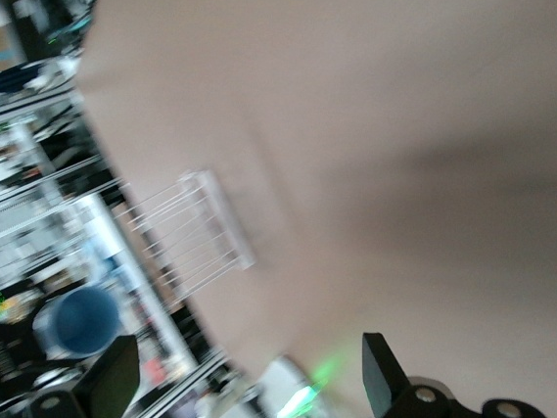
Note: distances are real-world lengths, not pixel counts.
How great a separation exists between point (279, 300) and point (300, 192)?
0.346 m

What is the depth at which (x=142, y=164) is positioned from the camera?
3.696 feet

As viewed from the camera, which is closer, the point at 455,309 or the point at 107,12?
the point at 455,309

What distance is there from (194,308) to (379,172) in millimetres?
1293

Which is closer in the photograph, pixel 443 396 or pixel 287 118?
pixel 443 396

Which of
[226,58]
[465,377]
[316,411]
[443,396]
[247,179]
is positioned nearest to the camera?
[443,396]

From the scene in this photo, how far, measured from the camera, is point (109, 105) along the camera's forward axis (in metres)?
1.095

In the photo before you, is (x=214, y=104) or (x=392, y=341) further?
(x=214, y=104)

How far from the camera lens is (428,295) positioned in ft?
1.505

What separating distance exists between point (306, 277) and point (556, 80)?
19.38 inches

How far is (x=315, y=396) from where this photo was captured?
3.133ft

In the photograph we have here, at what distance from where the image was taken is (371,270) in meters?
0.521

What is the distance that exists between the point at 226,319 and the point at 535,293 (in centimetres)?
103.2

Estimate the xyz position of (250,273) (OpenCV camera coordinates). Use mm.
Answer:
(-66, 149, 880)

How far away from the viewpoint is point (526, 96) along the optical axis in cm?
27.4

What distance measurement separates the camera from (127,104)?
0.959 metres

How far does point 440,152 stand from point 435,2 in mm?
127

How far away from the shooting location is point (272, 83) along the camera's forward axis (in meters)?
0.486

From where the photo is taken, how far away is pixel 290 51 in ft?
1.423

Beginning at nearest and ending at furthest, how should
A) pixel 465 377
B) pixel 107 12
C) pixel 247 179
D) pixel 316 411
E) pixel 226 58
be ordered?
pixel 465 377 < pixel 226 58 < pixel 247 179 < pixel 107 12 < pixel 316 411

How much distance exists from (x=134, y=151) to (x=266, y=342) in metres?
0.671

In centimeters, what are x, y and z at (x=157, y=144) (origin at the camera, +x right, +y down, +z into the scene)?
(-30.3, -16.1, 93.9)

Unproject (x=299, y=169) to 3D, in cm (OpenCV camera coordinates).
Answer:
(2.9, -5.5, 53.5)
